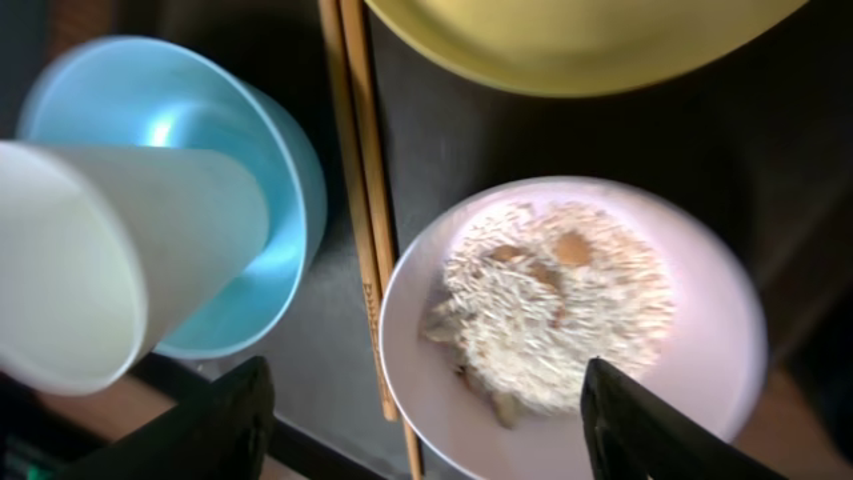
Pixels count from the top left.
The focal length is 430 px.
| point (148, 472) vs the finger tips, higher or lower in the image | lower |
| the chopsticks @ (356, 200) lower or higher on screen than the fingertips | higher |
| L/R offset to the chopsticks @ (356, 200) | 0.03 m left |
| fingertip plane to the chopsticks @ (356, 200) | 0.11 m |
